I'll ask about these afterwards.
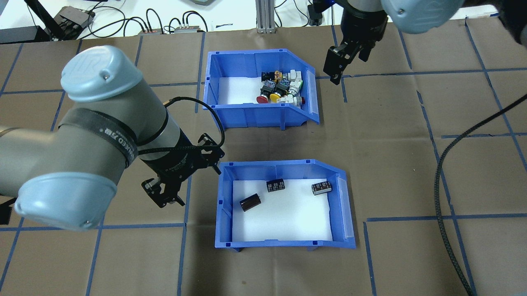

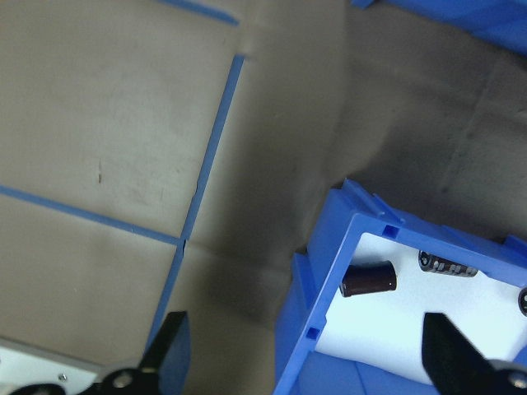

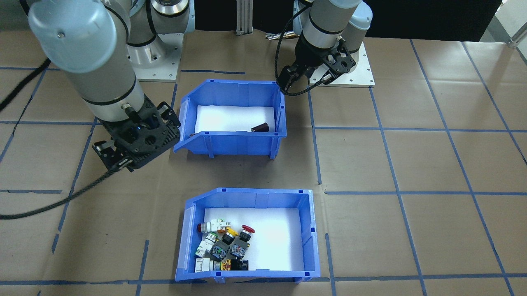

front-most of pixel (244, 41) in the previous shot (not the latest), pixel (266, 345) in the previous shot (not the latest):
Pixel (244, 41) in the previous shot (not the latest)
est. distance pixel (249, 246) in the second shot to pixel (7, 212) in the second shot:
0.244 metres
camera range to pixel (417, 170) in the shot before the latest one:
0.357 metres
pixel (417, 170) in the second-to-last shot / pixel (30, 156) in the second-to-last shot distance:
0.368 metres
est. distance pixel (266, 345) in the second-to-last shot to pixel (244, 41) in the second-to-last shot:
0.313 metres
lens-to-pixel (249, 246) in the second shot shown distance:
0.386 metres
